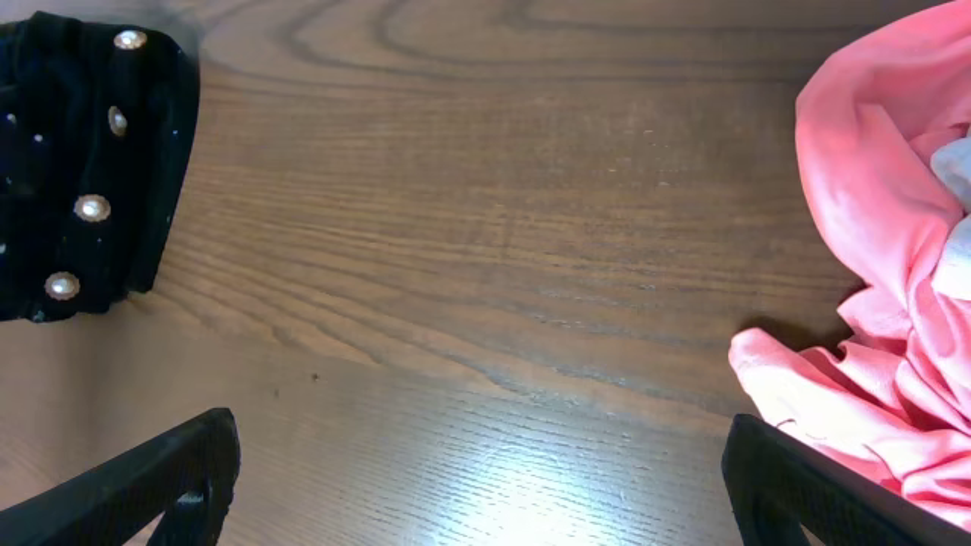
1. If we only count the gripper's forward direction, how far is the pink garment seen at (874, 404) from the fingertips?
approximately 9.6 centimeters
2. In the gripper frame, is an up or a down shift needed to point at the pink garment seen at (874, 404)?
down
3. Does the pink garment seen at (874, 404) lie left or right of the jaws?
right
